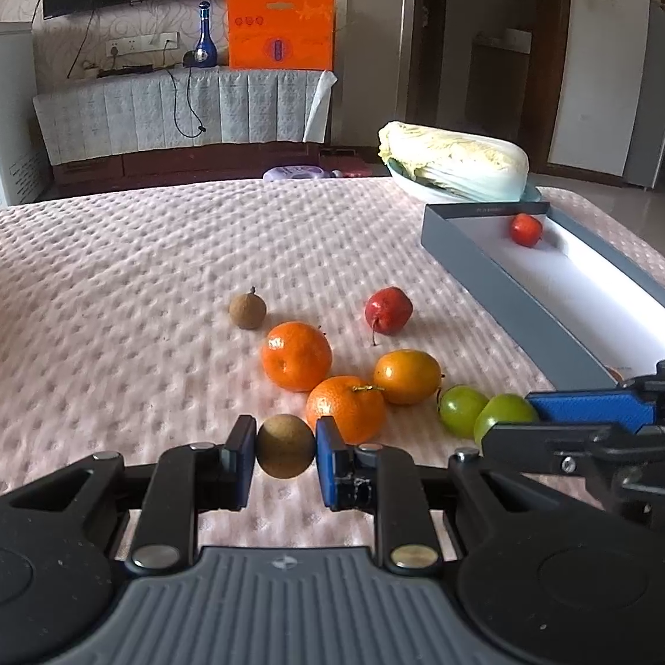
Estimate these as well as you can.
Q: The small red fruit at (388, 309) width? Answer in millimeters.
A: 34 millimeters
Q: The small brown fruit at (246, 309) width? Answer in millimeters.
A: 26 millimeters
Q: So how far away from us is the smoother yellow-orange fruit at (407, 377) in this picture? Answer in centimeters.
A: 23.4 centimeters
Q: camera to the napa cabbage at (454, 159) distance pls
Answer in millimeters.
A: 473 millimeters
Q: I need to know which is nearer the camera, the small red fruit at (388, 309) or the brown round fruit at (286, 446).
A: The brown round fruit
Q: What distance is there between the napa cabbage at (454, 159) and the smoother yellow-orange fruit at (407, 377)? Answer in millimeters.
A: 357 millimeters
